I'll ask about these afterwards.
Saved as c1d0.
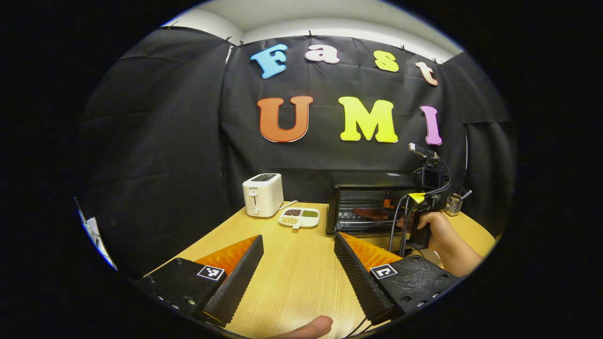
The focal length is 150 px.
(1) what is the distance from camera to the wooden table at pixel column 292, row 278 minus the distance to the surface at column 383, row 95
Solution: About -15.8 inches.
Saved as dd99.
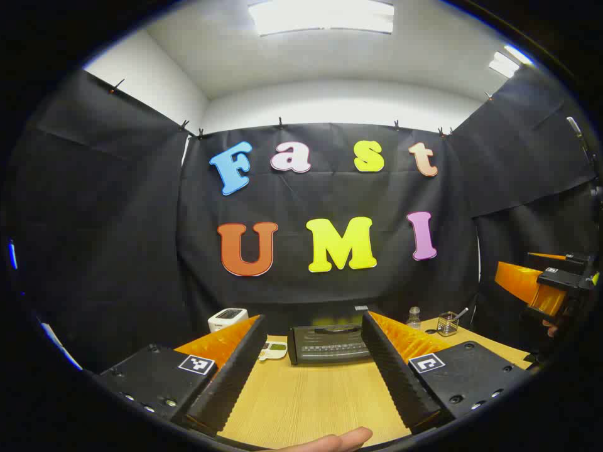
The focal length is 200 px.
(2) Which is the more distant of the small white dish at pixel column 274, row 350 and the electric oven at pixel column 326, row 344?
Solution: The small white dish.
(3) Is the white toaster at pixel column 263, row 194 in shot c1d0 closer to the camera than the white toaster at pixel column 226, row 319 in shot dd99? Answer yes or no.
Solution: Yes.
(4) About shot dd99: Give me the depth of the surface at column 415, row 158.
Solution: About 39.7 inches.
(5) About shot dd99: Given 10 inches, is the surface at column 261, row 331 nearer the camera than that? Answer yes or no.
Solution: Yes.
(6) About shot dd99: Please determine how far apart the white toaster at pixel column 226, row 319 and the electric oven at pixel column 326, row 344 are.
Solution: About 15.1 inches.
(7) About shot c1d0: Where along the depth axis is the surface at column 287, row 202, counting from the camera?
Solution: About 28.8 inches.
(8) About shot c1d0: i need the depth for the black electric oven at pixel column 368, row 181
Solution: About 16.5 inches.
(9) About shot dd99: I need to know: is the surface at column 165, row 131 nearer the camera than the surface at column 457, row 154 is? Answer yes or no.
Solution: Yes.
